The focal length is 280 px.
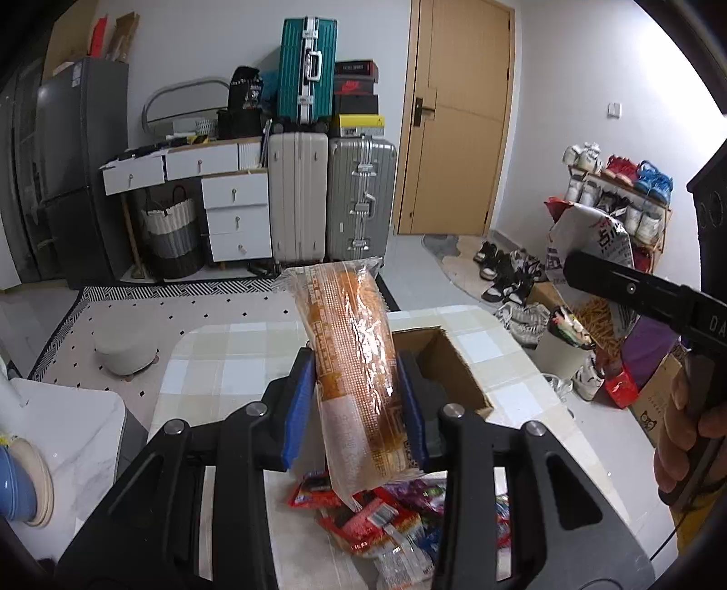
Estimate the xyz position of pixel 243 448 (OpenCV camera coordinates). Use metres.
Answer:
(-0.028, 0.040, 0.057)

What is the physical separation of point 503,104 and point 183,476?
128.79 inches

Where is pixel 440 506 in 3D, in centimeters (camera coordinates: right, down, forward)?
(11.1, 28.8, 27.1)

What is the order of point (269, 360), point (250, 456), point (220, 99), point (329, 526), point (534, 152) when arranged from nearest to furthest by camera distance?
1. point (250, 456)
2. point (329, 526)
3. point (269, 360)
4. point (220, 99)
5. point (534, 152)

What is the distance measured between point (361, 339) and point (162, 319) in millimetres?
1696

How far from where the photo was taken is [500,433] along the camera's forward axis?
64mm

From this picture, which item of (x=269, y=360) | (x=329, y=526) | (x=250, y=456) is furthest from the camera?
(x=269, y=360)

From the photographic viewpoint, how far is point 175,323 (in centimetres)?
134.3

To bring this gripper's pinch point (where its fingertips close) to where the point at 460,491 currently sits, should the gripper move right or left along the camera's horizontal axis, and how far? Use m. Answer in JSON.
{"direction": "right", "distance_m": 0.022}

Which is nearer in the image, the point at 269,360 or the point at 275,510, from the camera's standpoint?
the point at 275,510

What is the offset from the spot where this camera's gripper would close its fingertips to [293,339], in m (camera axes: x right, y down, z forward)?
(-0.138, 0.078, 0.468)

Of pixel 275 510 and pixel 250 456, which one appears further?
pixel 275 510

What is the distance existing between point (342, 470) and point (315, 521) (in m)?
0.305

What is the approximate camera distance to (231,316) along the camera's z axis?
1.461m

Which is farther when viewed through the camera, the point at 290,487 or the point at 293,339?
the point at 293,339

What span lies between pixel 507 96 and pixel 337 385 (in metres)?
3.257

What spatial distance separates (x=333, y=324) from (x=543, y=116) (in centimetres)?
308.9

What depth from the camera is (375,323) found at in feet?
0.385

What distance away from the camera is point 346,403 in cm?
10.3

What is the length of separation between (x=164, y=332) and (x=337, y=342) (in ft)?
5.200

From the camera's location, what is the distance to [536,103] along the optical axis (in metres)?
1.907

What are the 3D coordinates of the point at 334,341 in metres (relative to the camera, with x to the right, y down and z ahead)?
(-0.009, 0.022, 0.114)

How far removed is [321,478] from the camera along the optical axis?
324 millimetres

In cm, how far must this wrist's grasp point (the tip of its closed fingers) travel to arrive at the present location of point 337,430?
3.8

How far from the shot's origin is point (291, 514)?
280 millimetres

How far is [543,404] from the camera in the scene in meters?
0.455

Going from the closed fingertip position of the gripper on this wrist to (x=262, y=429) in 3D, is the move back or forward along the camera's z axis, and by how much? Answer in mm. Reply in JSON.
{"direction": "back", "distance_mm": 62}
